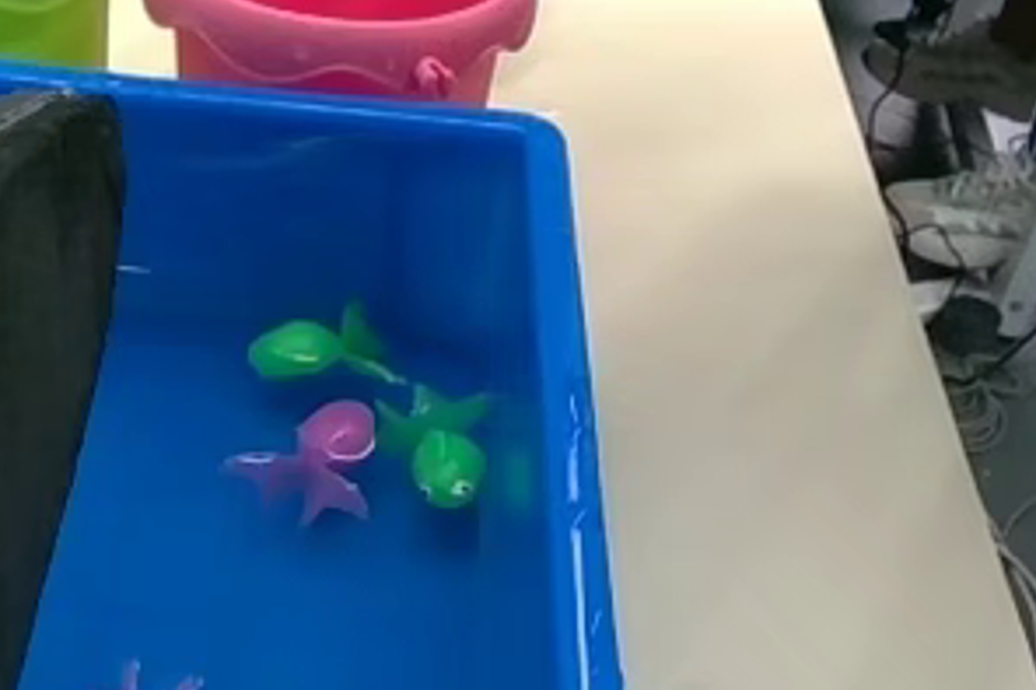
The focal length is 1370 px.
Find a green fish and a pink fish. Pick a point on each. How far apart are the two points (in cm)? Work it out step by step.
Green fish: at (295, 348), depth ≈ 34.0 cm
Pink fish: at (341, 432), depth ≈ 31.9 cm
Gap across the image ≈ 2.2 cm
Depth gap = 34.0 - 31.9 = 2.1 cm
Distance = sqrt(gap across the image^2 + depth gap^2) = sqrt(2.2^2 + 2.1^2) = 3.0 cm
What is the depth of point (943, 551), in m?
0.34
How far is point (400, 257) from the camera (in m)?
0.35
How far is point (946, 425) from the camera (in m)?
0.38
